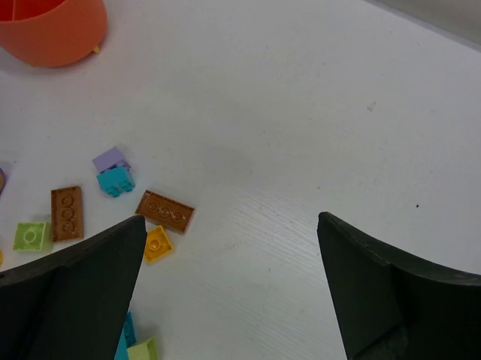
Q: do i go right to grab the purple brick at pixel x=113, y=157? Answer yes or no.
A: No.
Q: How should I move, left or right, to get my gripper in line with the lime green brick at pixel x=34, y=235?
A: Left.
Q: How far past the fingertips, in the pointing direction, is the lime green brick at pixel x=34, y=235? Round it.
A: Around 8 centimeters.
